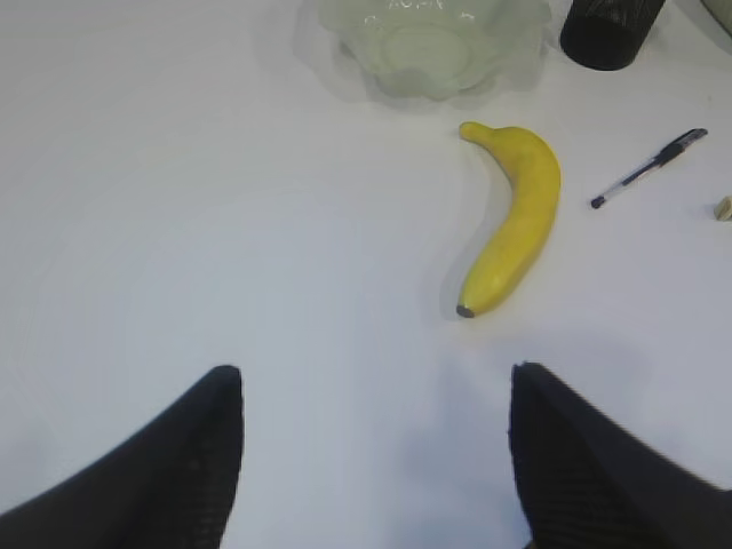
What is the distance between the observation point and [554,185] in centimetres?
44.2

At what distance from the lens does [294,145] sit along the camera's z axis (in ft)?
1.64

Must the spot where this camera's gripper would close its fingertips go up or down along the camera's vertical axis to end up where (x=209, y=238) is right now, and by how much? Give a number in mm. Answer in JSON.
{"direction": "up", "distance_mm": 45}

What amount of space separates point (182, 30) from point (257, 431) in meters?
0.42

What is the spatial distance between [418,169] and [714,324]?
258 millimetres

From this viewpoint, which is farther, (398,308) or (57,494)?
(398,308)

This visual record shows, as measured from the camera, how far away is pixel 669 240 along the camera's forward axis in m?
0.46

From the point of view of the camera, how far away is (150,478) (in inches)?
3.03

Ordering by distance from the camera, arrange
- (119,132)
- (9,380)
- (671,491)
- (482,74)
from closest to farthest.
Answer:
(671,491) → (9,380) → (119,132) → (482,74)

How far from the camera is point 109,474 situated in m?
0.08

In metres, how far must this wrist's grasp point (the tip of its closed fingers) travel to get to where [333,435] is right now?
0.27

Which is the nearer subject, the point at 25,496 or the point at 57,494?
the point at 57,494

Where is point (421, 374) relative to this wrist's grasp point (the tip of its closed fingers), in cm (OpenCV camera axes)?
(3.6, 5.2, 27.3)

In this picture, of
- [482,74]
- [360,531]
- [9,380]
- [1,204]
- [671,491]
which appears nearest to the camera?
[671,491]

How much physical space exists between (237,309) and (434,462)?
0.572ft

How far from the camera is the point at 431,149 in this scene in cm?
50.6

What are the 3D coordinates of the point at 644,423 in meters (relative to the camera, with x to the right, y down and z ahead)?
(0.186, 0.113, 0.382)

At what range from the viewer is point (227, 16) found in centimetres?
59.0

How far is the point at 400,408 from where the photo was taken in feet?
1.25

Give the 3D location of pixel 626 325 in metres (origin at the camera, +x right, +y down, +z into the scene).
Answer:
(0.192, 0.052, 0.420)

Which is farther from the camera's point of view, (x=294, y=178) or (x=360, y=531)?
(x=294, y=178)

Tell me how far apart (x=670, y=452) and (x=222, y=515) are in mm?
358

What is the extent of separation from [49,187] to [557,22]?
0.53m

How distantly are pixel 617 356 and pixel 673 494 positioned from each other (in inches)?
14.39

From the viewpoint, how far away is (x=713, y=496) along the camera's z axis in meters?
0.07

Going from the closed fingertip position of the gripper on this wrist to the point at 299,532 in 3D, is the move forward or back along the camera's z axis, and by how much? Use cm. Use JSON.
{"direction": "forward", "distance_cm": 21.9}

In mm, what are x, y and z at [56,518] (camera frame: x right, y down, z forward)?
(-37, 31, 67)
